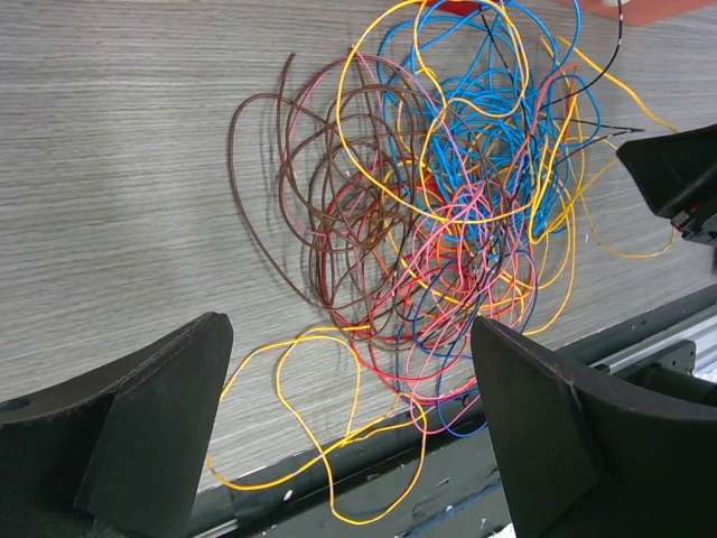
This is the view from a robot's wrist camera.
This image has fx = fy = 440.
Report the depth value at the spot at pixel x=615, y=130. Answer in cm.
39.9
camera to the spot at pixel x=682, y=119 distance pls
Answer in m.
0.453
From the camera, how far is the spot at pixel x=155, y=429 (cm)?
9.3
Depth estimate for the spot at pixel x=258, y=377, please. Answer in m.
0.259
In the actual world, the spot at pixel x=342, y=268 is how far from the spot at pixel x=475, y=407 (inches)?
7.2
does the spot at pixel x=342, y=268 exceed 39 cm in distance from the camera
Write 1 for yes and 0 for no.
0
